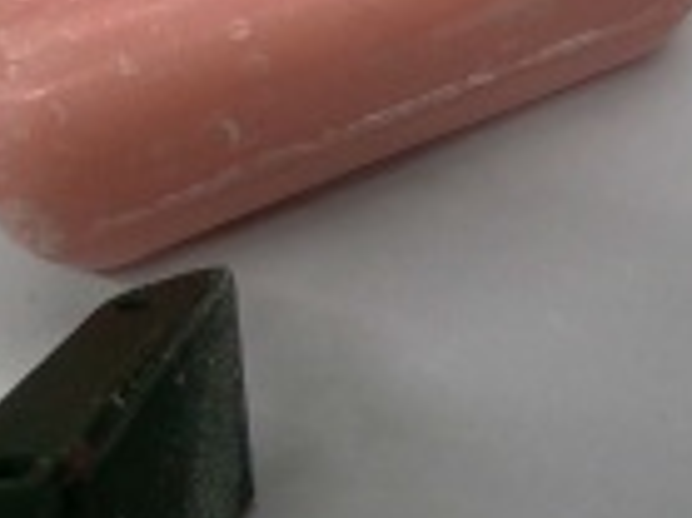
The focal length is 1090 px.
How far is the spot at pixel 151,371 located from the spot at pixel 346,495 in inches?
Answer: 1.4 in
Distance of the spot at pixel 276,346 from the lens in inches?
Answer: 4.5 in
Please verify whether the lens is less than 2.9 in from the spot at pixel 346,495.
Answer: no
